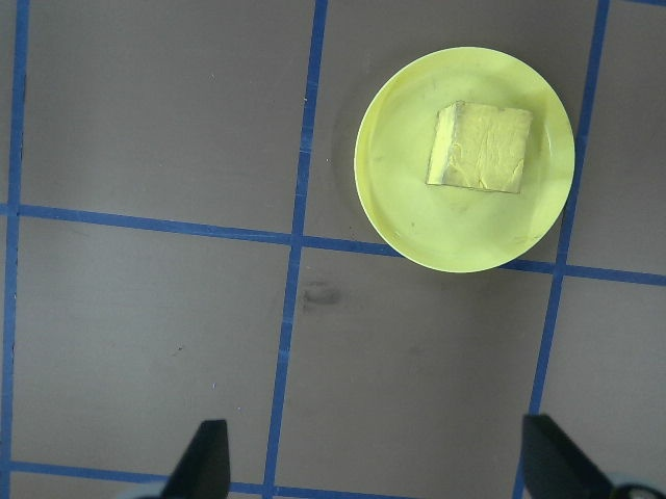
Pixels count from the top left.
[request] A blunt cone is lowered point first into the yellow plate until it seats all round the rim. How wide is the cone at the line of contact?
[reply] roughly 6.9 in
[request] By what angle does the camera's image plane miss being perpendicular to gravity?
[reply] roughly 8 deg
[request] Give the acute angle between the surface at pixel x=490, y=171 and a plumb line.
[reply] roughly 89 deg
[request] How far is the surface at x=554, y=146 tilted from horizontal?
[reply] roughly 29 deg
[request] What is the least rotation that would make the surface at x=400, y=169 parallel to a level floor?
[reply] roughly 1 deg
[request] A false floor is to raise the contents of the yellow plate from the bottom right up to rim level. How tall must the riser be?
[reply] roughly 0.6 in
